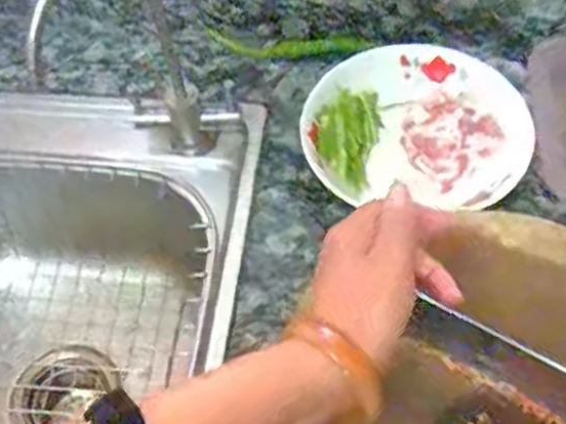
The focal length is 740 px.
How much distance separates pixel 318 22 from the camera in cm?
70.7

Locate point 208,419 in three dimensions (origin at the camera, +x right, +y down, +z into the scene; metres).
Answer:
(-0.033, 0.093, 0.330)

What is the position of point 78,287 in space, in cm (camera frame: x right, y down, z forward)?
(-21.1, 7.8, 75.8)

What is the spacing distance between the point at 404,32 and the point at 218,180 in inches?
9.02

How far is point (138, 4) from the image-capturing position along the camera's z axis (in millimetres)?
713

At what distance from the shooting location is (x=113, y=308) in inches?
30.11

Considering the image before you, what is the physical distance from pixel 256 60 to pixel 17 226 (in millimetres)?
289

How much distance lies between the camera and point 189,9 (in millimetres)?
702

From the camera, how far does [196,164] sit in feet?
2.19

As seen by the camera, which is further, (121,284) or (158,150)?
(121,284)

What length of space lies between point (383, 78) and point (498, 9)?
0.12 meters

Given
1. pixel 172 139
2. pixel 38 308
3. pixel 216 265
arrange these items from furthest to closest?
1. pixel 38 308
2. pixel 172 139
3. pixel 216 265

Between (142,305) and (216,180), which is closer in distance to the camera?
(216,180)

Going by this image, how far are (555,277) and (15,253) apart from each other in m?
0.51

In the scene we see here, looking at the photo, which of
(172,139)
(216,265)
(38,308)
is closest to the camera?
(216,265)

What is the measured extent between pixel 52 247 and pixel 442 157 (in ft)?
1.31

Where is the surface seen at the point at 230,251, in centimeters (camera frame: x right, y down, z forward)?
(-4.3, 3.2, 60.2)

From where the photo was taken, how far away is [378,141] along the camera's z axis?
641 millimetres

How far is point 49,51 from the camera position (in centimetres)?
73.2

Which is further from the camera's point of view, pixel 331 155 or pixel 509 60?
pixel 509 60

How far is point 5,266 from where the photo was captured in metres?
0.74

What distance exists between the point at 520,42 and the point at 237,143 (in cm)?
27.9

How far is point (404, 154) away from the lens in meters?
0.63
